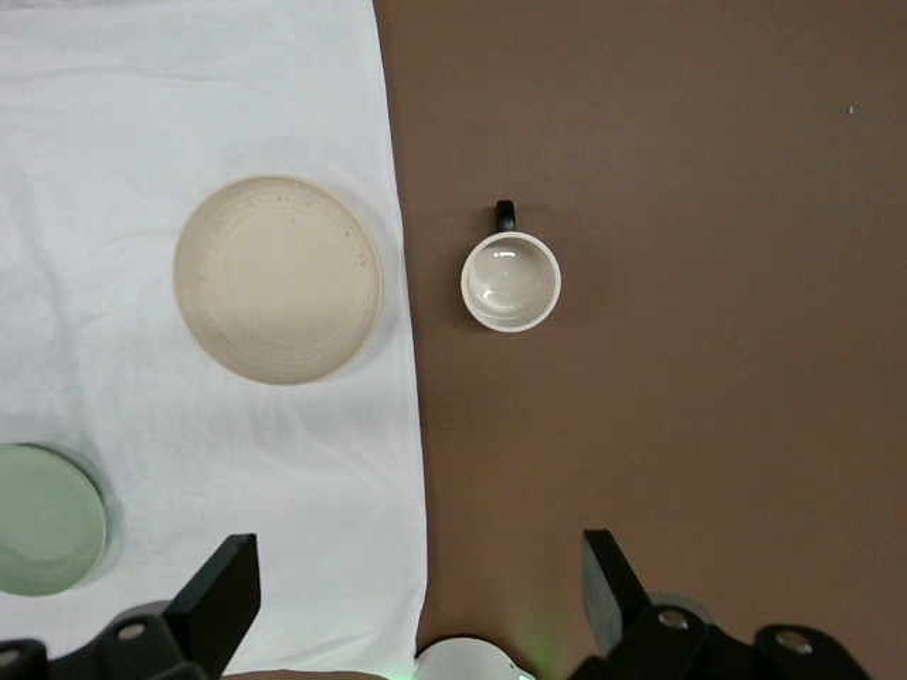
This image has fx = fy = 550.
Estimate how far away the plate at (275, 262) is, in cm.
59.5
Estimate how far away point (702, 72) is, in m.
0.56
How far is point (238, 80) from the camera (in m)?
0.56
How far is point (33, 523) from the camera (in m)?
0.67
